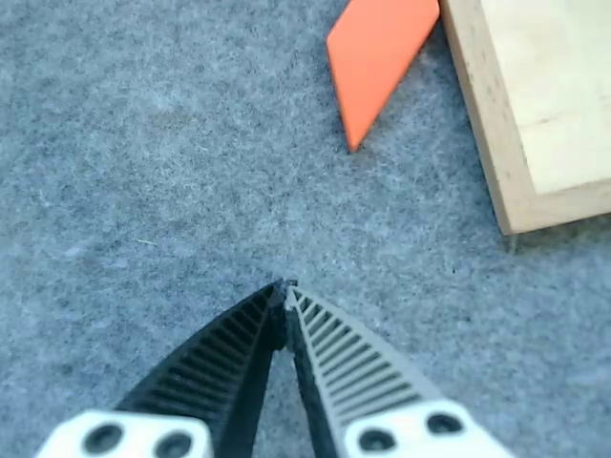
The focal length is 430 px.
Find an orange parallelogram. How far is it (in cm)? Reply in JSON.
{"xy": [378, 35], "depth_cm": 12.6}
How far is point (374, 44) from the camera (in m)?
0.126
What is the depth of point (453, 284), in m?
0.127
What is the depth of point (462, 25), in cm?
12.6
